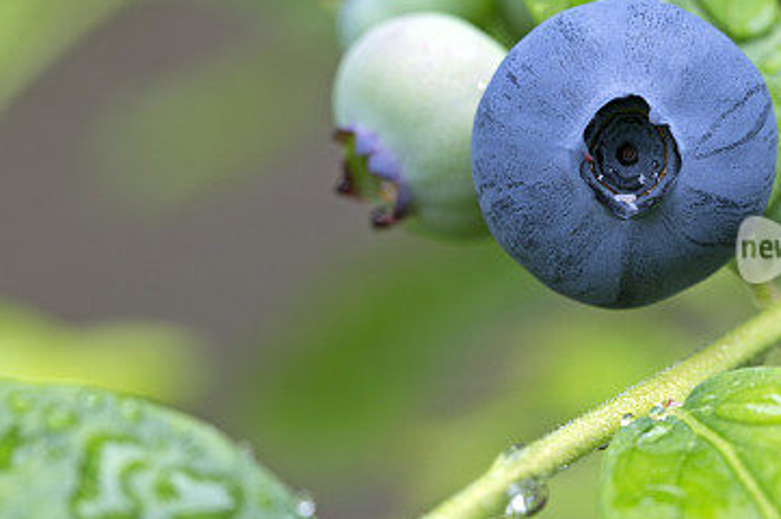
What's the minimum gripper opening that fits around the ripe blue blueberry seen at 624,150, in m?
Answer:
0.014 metres
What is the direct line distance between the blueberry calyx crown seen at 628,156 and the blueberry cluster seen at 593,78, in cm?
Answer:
0.5 centimetres
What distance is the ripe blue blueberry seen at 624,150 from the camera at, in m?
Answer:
0.115 metres
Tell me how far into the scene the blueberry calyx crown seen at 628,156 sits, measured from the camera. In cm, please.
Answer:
11.5 centimetres
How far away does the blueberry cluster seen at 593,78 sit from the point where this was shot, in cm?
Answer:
11.2 centimetres
